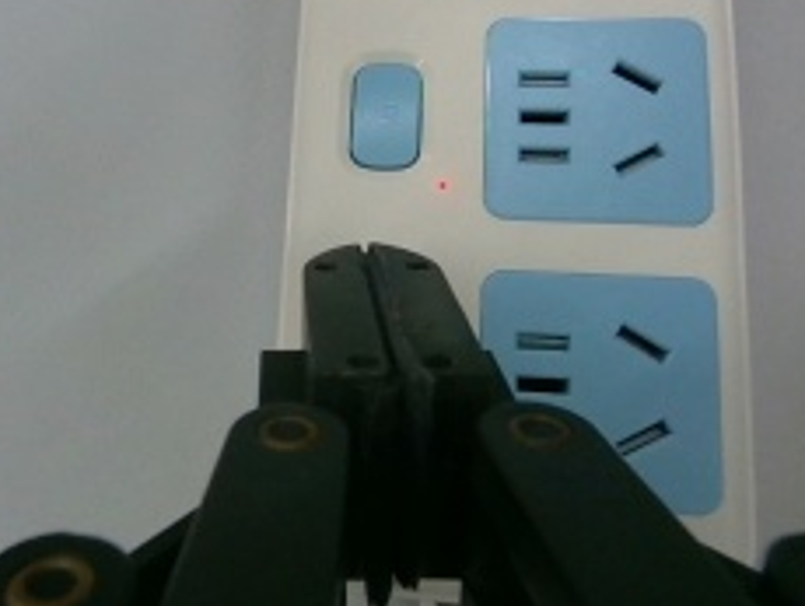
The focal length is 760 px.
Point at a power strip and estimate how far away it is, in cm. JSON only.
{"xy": [519, 82], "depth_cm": 12.4}
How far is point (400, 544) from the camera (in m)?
0.080
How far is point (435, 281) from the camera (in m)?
0.095
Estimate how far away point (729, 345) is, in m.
0.112
